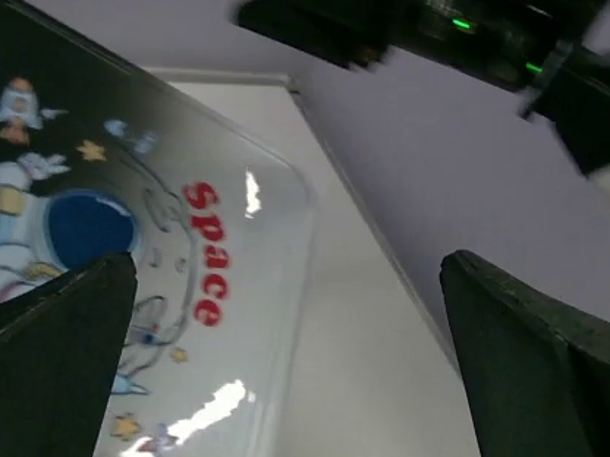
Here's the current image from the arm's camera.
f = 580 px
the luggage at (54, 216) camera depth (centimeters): 37.6
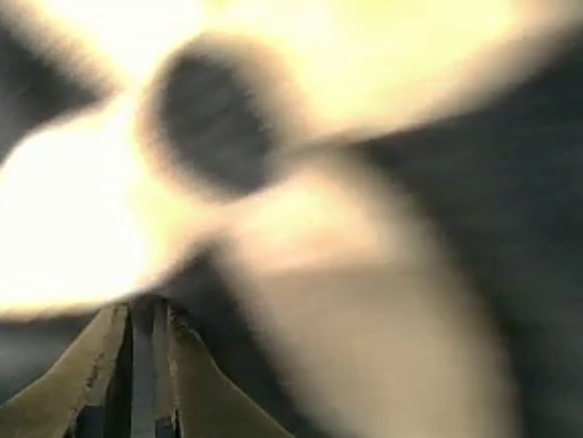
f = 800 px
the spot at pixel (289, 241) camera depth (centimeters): 13.2
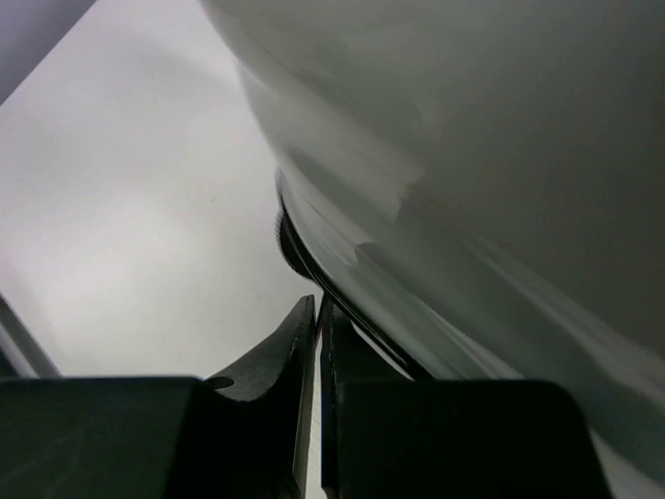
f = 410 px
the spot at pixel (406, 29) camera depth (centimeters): 30.1
